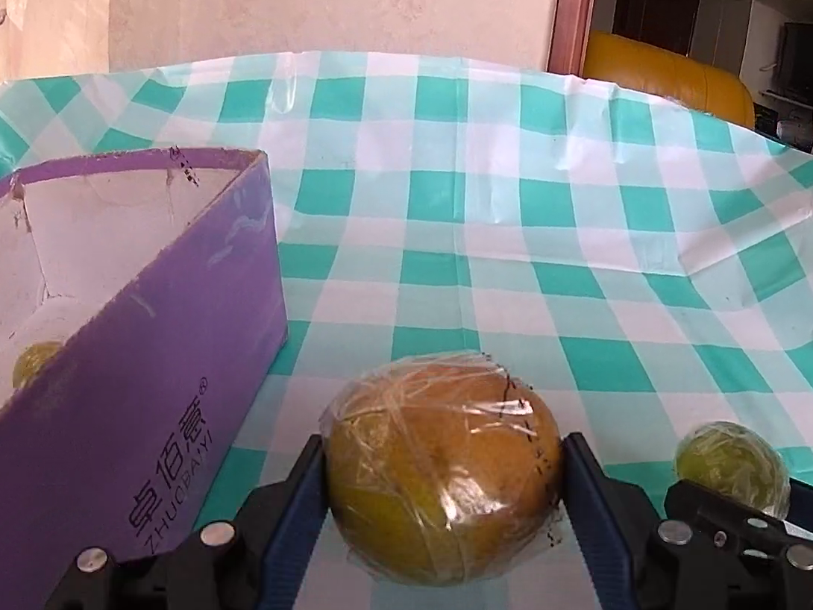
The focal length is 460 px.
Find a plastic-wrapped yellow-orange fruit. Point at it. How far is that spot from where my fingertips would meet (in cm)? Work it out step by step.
Where the fingertips would meet: pixel (448, 449), depth ≈ 13.1 cm
Plastic-wrapped yellow-orange fruit: pixel (444, 456), depth ≈ 9.4 cm
Ahead = object depth - fingertip depth = 9.4 - 13.1 = -3.7 cm
Right of the fingertips ≈ -0.1 cm
Down from the fingertips ≈ -0.8 cm
Straight-line distance = sqrt(ahead^2 + right^2 + down^2) = sqrt((-3.7)^2 + (-0.1)^2 + (-0.8)^2) = 3.8 cm
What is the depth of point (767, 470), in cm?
14.1
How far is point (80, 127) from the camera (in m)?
0.302
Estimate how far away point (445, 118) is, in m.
0.452
